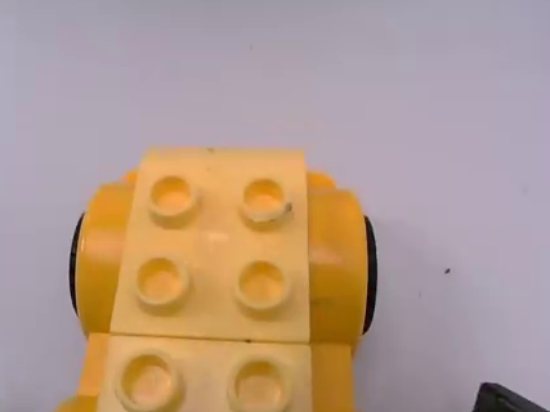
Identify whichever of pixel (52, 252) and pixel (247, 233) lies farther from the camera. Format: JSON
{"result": "pixel (52, 252)"}
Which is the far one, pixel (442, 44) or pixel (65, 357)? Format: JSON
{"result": "pixel (442, 44)"}
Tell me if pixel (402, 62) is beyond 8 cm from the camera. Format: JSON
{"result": true}
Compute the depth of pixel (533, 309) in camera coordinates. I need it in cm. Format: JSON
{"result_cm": 12.4}
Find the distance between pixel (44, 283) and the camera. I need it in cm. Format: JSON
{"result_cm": 12.0}
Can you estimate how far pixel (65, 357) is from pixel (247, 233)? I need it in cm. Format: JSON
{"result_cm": 5.8}
